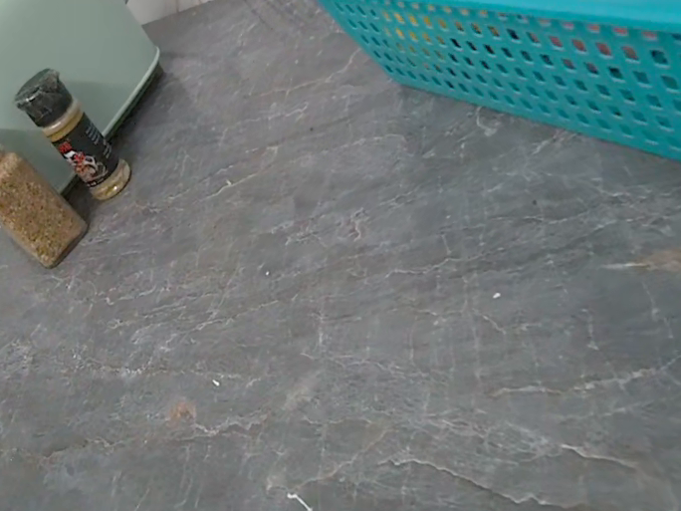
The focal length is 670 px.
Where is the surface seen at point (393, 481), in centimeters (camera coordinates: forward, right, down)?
(28.4, 1.9, 8.8)

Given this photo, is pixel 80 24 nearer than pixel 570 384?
No

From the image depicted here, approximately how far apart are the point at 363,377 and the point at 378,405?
0.017 metres

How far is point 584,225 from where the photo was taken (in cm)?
32.6

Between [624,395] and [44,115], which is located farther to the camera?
[44,115]

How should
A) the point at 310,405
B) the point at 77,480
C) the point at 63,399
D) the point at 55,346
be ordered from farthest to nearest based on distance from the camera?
the point at 55,346, the point at 63,399, the point at 77,480, the point at 310,405

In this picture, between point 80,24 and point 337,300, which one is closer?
point 337,300

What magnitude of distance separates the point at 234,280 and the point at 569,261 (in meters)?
0.190

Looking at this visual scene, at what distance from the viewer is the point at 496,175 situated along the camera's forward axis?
36.9 cm

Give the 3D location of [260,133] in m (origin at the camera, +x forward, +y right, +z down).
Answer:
(0.505, -0.065, -0.085)

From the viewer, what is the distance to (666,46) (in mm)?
252

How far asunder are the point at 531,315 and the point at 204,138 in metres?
0.321

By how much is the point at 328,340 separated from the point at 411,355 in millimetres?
48

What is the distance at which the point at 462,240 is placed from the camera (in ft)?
1.154

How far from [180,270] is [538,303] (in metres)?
0.234

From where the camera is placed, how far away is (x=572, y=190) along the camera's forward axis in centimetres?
34.0

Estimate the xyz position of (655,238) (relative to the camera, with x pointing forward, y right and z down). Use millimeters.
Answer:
(307, 124, -5)

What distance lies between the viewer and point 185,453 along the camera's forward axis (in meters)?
0.340

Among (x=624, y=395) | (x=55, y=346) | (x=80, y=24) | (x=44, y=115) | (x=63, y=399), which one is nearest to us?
(x=624, y=395)

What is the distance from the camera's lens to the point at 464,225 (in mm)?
357

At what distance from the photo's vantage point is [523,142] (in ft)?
1.232

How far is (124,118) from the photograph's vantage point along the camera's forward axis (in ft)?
2.011

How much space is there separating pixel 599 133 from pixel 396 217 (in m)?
0.102
